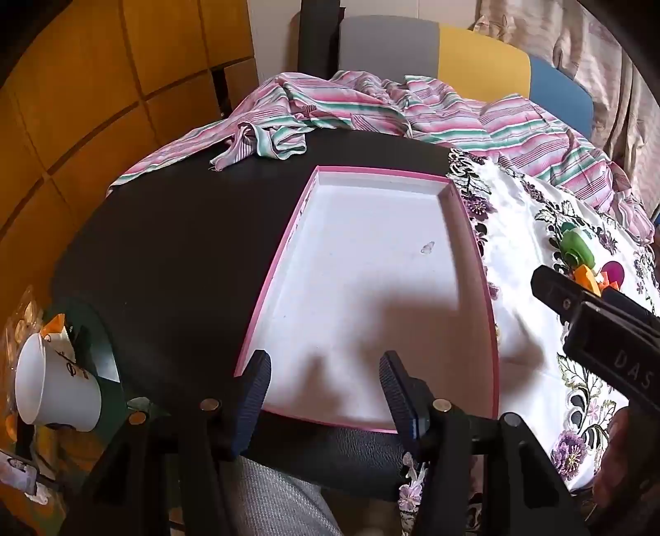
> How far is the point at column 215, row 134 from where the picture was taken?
The point at column 215, row 134 sits about 47.9 cm away.
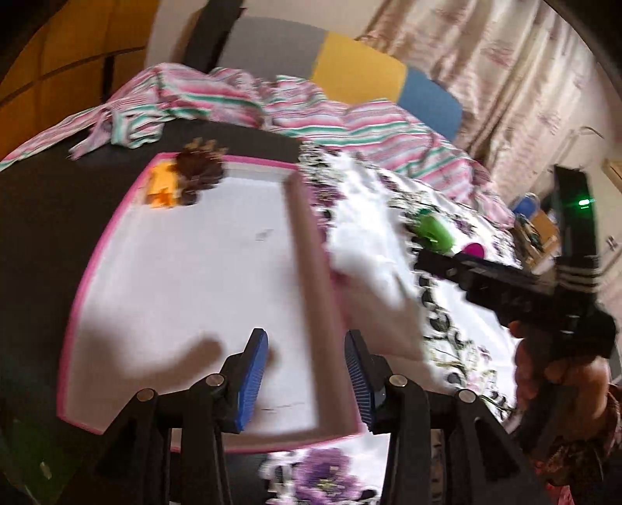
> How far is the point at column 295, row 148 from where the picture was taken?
The point at column 295, row 148 sits about 39.4 cm away.
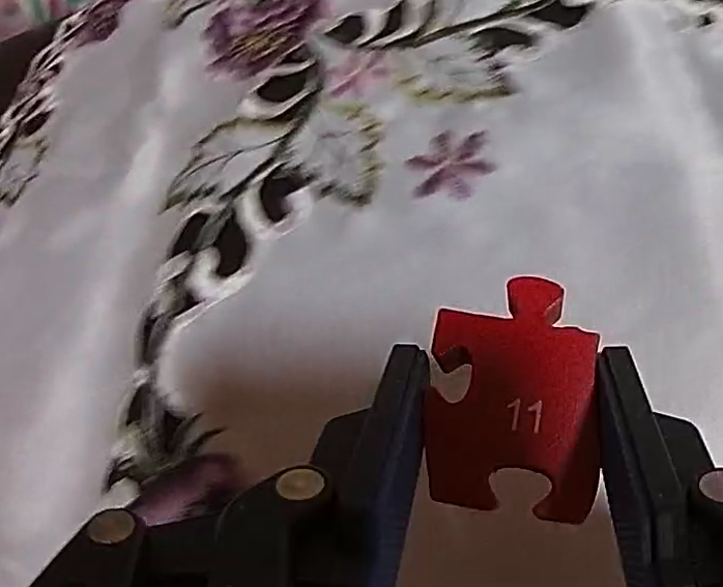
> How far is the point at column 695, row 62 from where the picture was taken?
The point at column 695, row 62 sits about 19.2 cm away.
